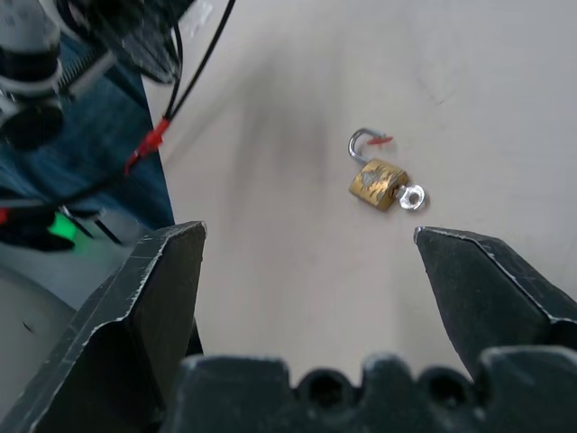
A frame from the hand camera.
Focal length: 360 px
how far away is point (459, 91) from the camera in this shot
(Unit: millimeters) 202 mm, roughly.
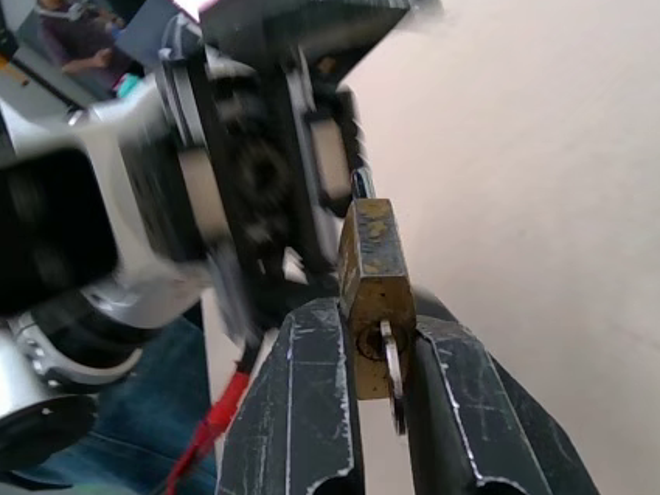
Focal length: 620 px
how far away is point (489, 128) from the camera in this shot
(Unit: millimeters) 404 mm, roughly.
